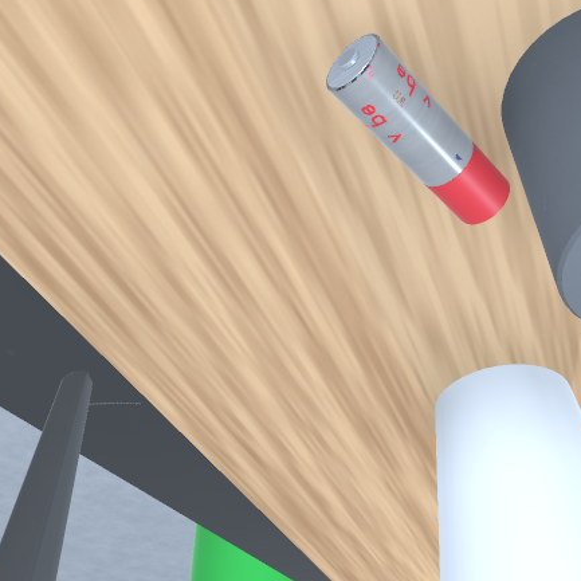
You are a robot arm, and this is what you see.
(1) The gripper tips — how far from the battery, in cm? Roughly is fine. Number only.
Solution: 5
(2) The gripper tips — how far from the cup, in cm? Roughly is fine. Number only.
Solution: 10
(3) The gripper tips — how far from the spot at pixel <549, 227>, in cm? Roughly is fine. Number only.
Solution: 4
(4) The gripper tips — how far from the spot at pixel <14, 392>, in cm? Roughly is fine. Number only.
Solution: 17
